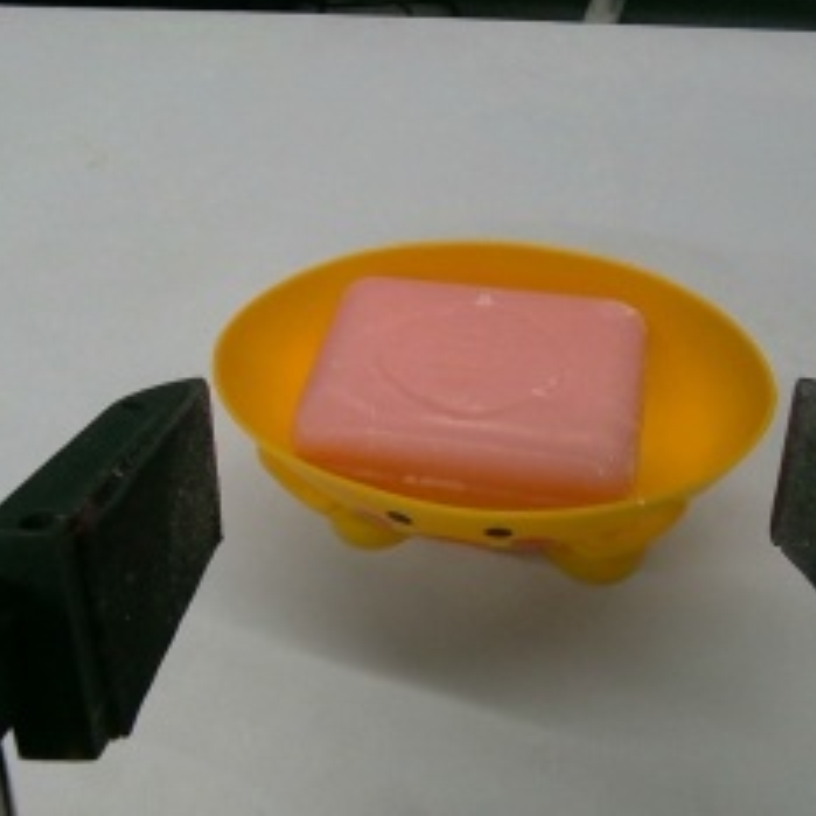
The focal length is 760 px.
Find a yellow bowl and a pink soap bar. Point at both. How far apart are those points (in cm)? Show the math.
Yellow bowl: pixel (709, 383), depth ≈ 17.7 cm
Pink soap bar: pixel (474, 386), depth ≈ 17.0 cm
Offset in the image plane ≈ 5.5 cm
Depth offset = 17.7 − 17.0 = 0.7 cm
Total distance = √(offset in the image plane² + depth offset²) = √(5.5² + 0.7²) = 5.5 cm
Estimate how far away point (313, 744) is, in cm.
18.3
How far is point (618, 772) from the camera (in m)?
0.173
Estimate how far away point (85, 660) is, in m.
0.070
